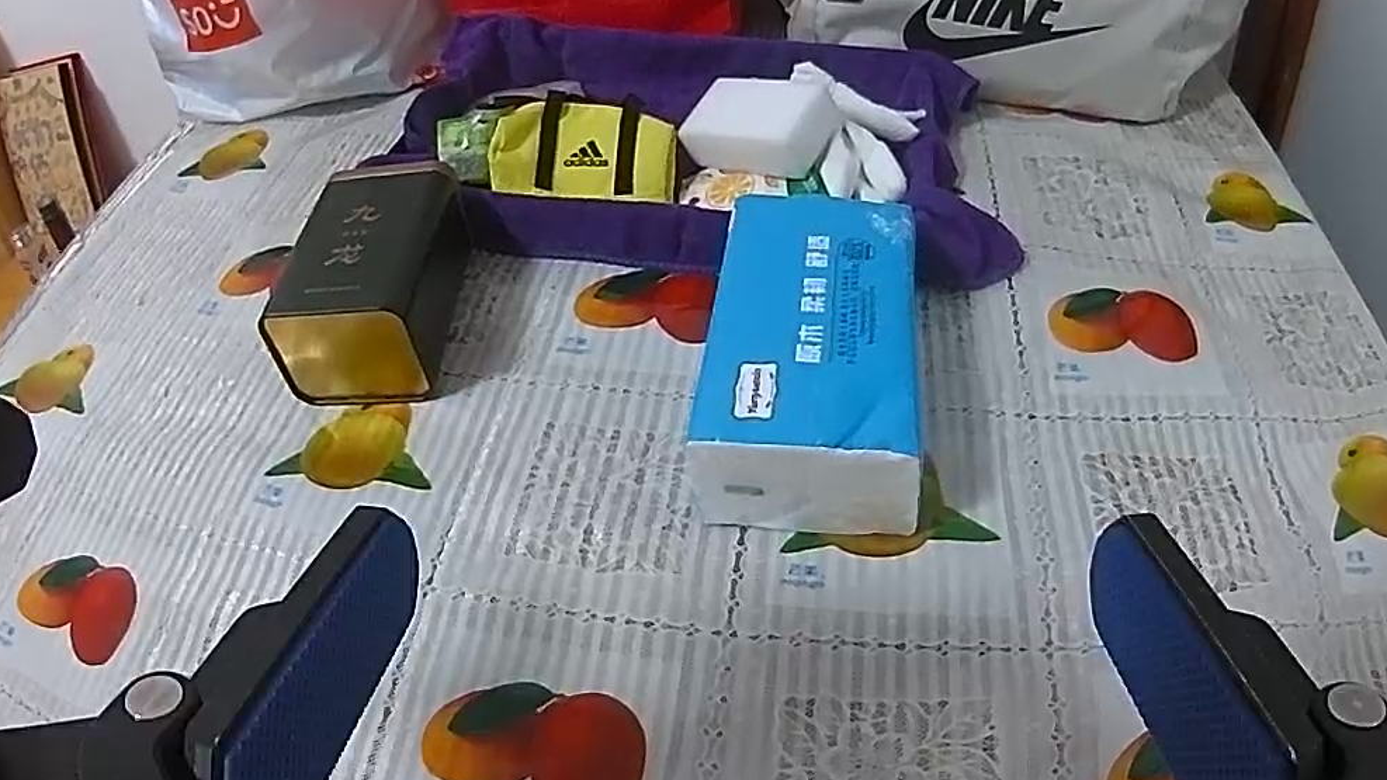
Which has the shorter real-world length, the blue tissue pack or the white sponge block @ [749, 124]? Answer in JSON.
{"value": "white sponge block"}

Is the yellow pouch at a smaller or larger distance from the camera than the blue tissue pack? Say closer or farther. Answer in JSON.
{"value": "farther"}

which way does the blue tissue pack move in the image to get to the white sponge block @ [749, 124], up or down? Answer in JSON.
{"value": "up"}

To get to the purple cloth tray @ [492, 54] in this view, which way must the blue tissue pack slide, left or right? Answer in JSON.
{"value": "left"}

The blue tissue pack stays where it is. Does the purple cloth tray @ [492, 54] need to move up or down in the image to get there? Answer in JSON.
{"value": "down"}

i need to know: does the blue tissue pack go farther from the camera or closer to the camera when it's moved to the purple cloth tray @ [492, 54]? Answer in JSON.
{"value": "farther"}

